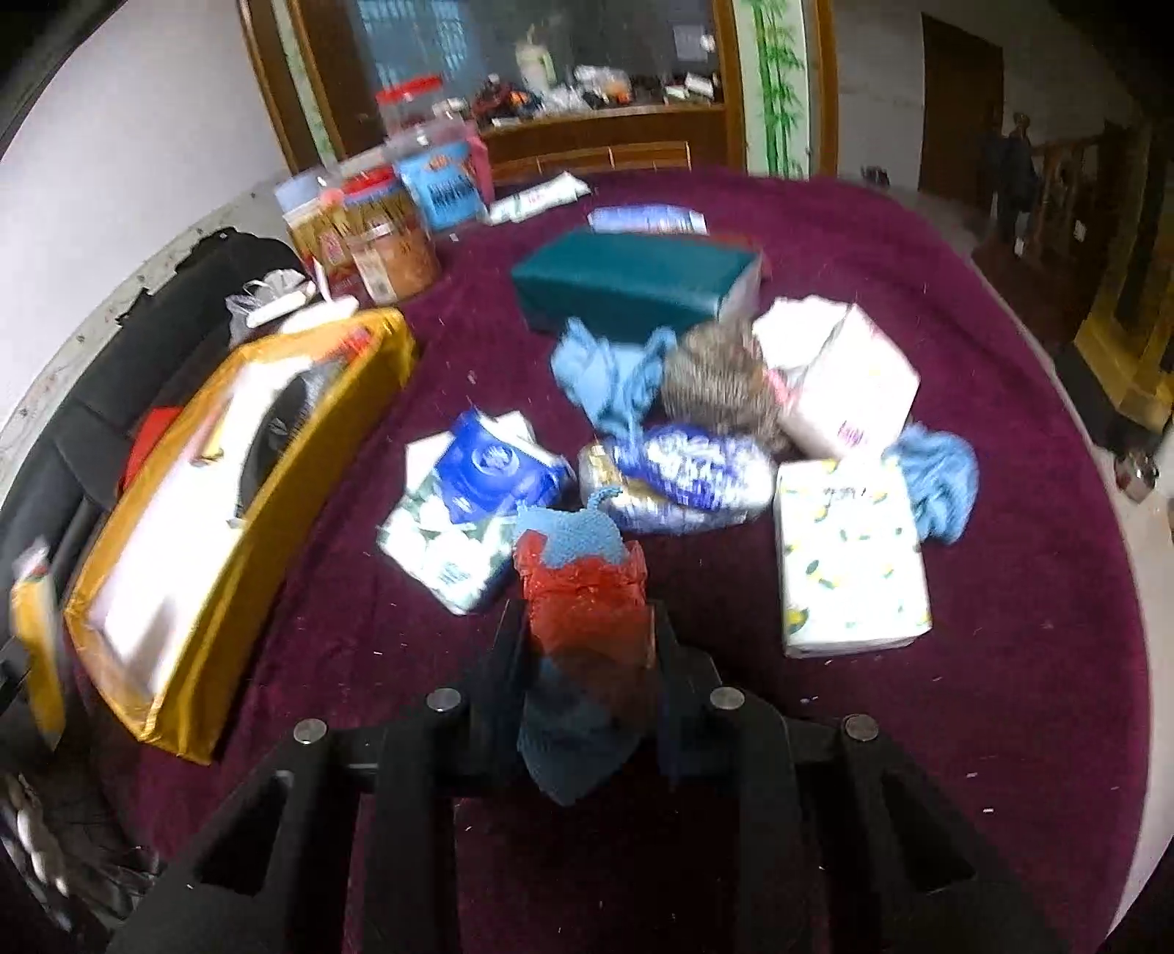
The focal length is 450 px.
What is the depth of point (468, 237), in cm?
48.3
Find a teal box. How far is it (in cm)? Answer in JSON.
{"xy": [632, 283], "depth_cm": 23.8}
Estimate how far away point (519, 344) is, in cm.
30.6
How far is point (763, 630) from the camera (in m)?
0.16
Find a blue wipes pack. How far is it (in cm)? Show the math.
Pixel: (500, 470)
Endpoints: (432, 476), (544, 450)
Size in the image = √((544 − 432)² + (476 − 450)²) = 115 px
Physical size ≈ 5.0 cm
Depth = focal length × physical size ÷ size in the image = 450 × 5.0 ÷ 115 = 19.6 cm
